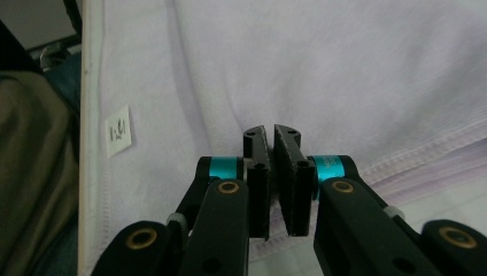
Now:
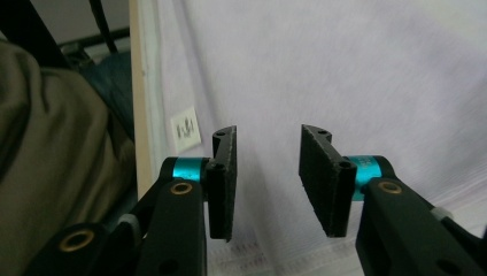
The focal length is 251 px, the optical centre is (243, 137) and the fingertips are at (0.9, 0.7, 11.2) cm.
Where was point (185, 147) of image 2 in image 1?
[116, 151]
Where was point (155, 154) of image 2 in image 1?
[90, 160]
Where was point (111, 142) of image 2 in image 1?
[73, 146]
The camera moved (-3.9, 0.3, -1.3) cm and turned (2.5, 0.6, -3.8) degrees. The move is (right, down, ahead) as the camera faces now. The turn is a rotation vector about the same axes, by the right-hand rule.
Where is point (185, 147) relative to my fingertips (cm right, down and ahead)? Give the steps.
Same point in image 1: (116, 151)
Lens distortion: small
Corrected for the turn = (116, 151) rotated by (-2.5, -0.6, 3.8) degrees = (111, 153)
Parallax in x = 111 − 185 = -74 px
Pixels from centre = 111 − 243 = -132 px
Depth = (focal length × move right − pixels from centre × move ahead) ÷ parallax = (251 × (-3.9) − (-132) × (-1.3)) ÷ (-74) = (-978.9 − 171.6) ÷ (-74) = -1150.5 ÷ (-74) = 15.5 cm
Right of the camera = (x − centre x) × depth ÷ focal length = (185 − 243) × 15.5 ÷ 251 = -3.6 cm
Down from the camera = (y − centre y) × depth ÷ focal length = (147 − 137) × 15.5 ÷ 251 = 0.6 cm
Offset = (right, down, depth) − fingertips = (-3.6, 0.6, 15.5) − (0.9, 0.7, 11.2) = (-4.5, -0.1, 4.3) cm
Between the fingers? no
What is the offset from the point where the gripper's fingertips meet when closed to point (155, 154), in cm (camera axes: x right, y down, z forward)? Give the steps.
Same point in image 1: (90, 160)
Lens distortion: small
Corrected for the turn = (90, 160) rotated by (-2.5, -0.6, 3.8) degrees = (84, 161)
Parallax in x = 84 − 155 = -71 px
Pixels from centre = 84 − 243 = -159 px
Depth = (focal length × move right − pixels from centre × move ahead) ÷ parallax = (251 × (-3.9) − (-159) × (-1.3)) ÷ (-71) = (-978.9 − 206.7) ÷ (-71) = -1185.6 ÷ (-71) = 16.7 cm
Right of the camera = (x − centre x) × depth ÷ focal length = (155 − 243) × 16.7 ÷ 251 = -5.9 cm
Down from the camera = (y − centre y) × depth ÷ focal length = (154 − 137) × 16.7 ÷ 251 = 1.1 cm
Offset = (right, down, depth) − fingertips = (-5.9, 1.1, 16.7) − (0.9, 0.7, 11.2) = (-6.8, 0.4, 5.5) cm
Between the fingers? no
